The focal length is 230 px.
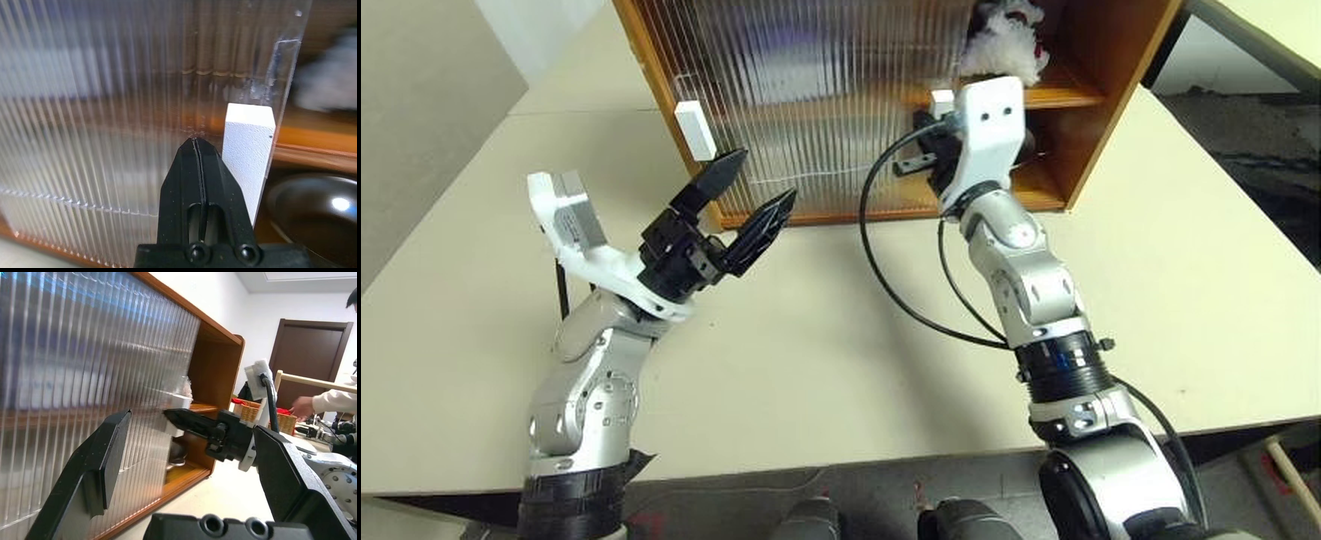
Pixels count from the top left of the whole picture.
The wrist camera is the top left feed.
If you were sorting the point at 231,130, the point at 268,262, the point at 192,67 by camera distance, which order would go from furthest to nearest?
the point at 192,67 > the point at 231,130 > the point at 268,262

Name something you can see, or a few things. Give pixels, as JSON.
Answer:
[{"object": "ribbed translucent door", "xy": [99, 109]}]

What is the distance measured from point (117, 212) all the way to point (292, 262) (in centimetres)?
15.9

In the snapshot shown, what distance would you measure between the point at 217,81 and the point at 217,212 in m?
0.064

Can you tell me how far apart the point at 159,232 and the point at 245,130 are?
0.049 m

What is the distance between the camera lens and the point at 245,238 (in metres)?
0.067

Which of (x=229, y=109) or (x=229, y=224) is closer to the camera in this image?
(x=229, y=224)

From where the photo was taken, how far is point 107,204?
19.2 centimetres

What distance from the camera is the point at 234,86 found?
0.110m

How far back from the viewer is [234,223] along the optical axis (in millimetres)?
70

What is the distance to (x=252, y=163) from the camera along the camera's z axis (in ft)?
0.299

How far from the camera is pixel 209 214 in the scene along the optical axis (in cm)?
7.6

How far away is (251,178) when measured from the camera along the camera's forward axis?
0.096m

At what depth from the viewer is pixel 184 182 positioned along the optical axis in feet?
0.270

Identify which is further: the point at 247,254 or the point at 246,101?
the point at 246,101

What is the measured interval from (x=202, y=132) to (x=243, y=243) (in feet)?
0.211

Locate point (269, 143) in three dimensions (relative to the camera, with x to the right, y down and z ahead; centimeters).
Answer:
(3.5, 0.4, 8.7)

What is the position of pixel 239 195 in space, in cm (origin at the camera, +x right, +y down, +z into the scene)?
(2.2, 2.2, 8.0)
